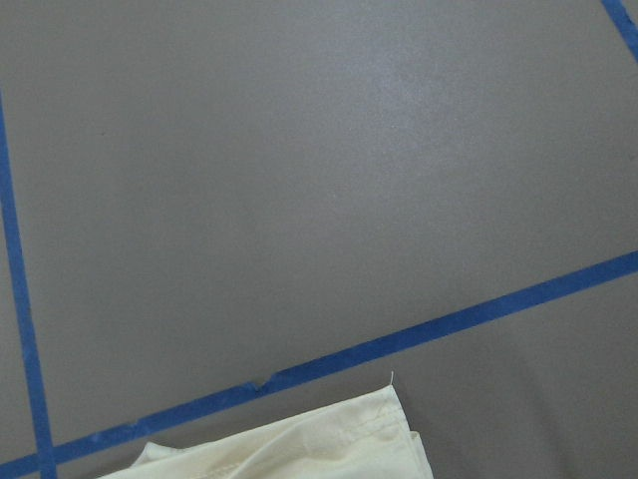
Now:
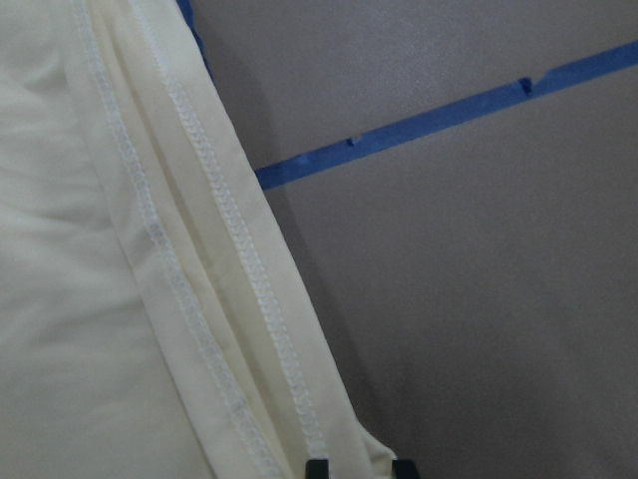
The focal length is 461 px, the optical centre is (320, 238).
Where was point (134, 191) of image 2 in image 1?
out of view
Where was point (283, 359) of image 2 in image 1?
out of view
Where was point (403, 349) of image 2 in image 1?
out of view
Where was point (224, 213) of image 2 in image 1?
out of view
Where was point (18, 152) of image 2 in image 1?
out of view
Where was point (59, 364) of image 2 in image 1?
out of view
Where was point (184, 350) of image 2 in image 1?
out of view
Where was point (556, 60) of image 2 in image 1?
[280, 364]
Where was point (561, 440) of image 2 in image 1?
out of view
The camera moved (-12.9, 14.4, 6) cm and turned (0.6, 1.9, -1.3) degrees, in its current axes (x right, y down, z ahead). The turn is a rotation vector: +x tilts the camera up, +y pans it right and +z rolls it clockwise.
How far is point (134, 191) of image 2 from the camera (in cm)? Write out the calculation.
In image 1: out of view, so can't triangulate
Depth by eye ≈ 19.3 cm
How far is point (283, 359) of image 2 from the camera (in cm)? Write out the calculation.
In image 1: out of view, so can't triangulate
Depth by eye ≈ 16.5 cm
